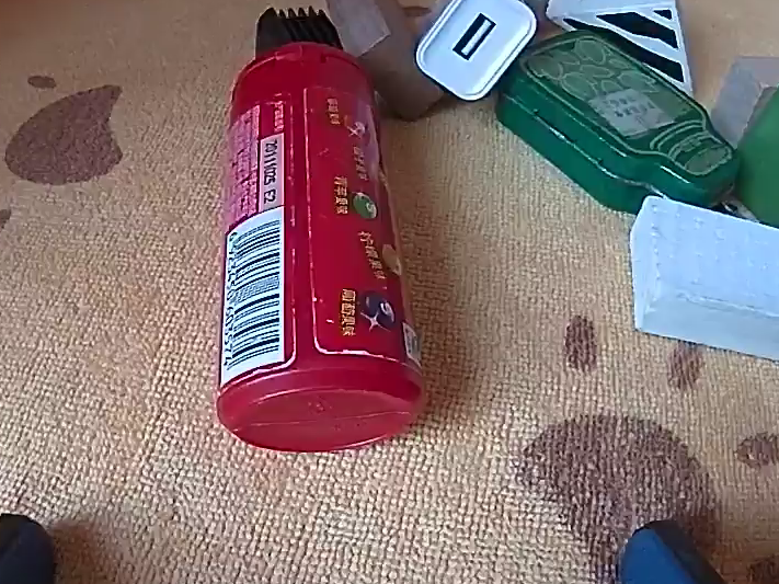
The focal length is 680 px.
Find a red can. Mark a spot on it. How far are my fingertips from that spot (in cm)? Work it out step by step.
Where the fingertips would meet: pixel (334, 503), depth ~ 13.1 cm
Red can: pixel (319, 346), depth ~ 10.3 cm
Ahead = object depth - fingertip depth = 10.3 - 13.1 = -2.8 cm
Right of the fingertips ~ -0.2 cm
Down from the fingertips ~ -3.2 cm
Total distance = sqrt(ahead**2 + right**2 + down**2) = sqrt((-2.8)**2 + (-0.2)**2 + (-3.2)**2) = 4.3 cm
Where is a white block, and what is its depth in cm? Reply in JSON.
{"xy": [720, 282], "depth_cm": 12.8}
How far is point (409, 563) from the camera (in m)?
0.110
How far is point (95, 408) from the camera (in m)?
0.126
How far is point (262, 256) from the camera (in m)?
0.115
